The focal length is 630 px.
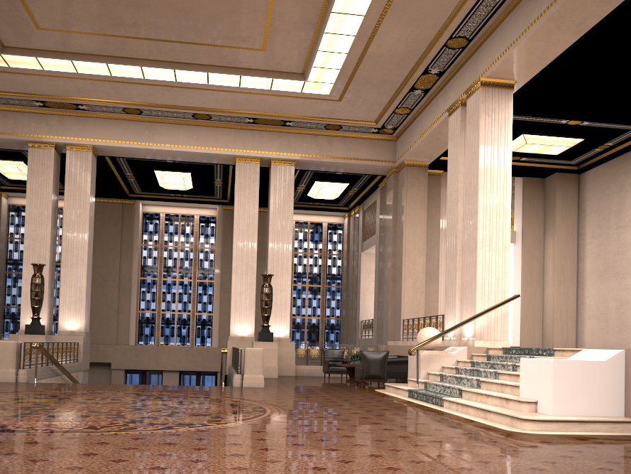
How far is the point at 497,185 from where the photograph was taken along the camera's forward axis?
42.2ft

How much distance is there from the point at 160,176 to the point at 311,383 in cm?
992

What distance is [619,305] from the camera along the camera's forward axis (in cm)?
1701

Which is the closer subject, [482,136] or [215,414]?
[215,414]

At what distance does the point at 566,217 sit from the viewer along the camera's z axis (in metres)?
19.3

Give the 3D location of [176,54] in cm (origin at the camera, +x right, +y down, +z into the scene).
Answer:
(-318, -412, 1493)

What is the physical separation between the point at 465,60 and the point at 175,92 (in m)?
7.28

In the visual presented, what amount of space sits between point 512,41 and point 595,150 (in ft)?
23.8

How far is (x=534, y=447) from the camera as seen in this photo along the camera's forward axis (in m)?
5.70

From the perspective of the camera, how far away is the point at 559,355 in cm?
970

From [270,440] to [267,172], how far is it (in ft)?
50.0

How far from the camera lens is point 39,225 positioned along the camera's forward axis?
57.6 feet

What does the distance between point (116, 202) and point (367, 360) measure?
14.8 metres

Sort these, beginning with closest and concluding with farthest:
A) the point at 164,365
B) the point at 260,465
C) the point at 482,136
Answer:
the point at 260,465 → the point at 482,136 → the point at 164,365

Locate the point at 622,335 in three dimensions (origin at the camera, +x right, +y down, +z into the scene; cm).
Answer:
(827, 263, 1675)

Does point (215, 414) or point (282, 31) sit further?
point (282, 31)

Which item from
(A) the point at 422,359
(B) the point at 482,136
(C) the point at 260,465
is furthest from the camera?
(B) the point at 482,136

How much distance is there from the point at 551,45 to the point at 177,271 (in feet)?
56.5

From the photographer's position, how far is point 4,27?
13894 mm

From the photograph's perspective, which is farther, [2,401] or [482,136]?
[482,136]

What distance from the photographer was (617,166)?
17.8 metres

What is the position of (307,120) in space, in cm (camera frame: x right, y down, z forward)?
(-23, -324, 1824)

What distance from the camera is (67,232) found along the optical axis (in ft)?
57.9
